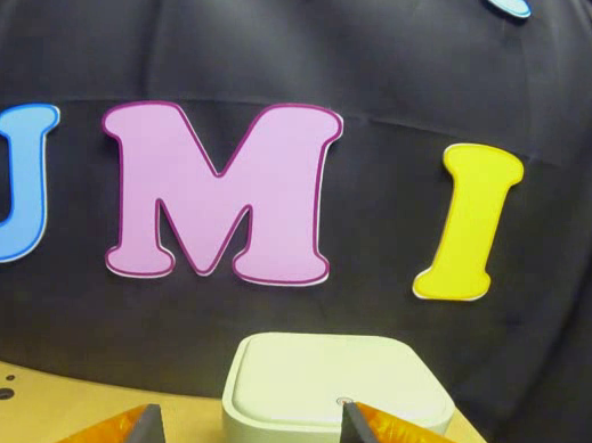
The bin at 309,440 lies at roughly 0.221 meters from the camera.
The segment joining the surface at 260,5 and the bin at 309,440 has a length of 0.604 meters.
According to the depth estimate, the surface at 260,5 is 0.462 meters from the camera.
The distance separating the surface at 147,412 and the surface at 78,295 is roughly 0.518 meters.
